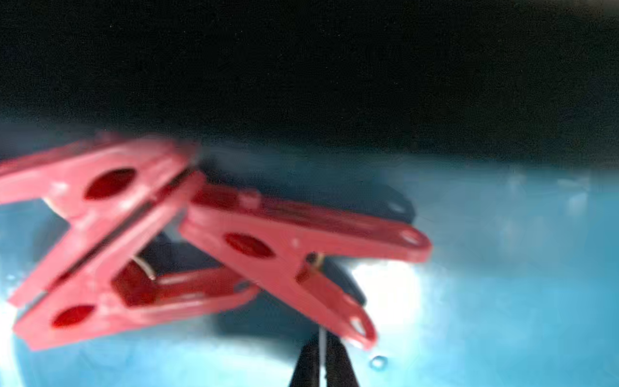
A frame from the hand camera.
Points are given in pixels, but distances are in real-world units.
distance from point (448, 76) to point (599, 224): 5.7cm
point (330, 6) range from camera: 6.8cm
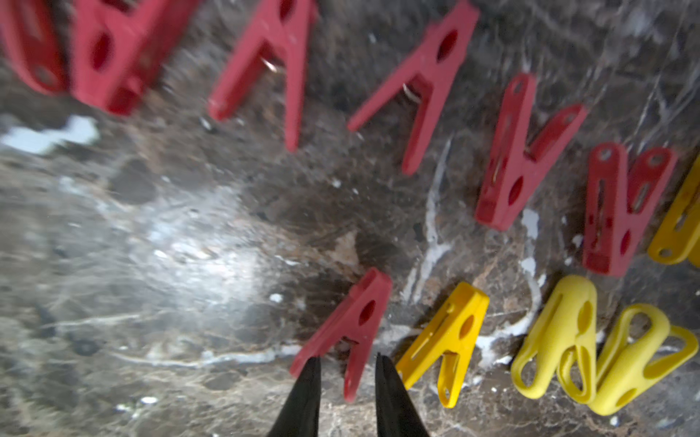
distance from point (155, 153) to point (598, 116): 18.5cm
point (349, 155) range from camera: 9.9cm
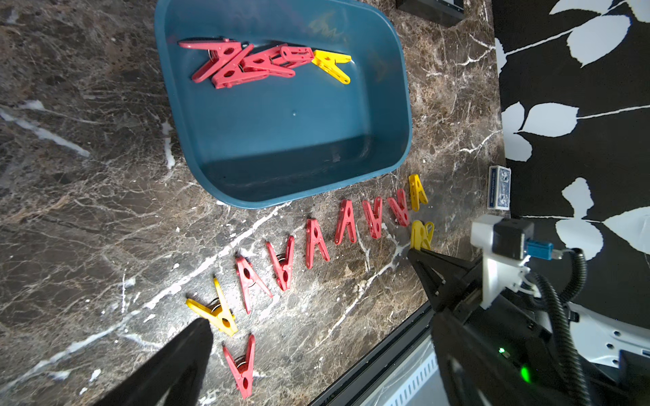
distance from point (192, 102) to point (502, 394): 25.8cm
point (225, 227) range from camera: 23.1cm
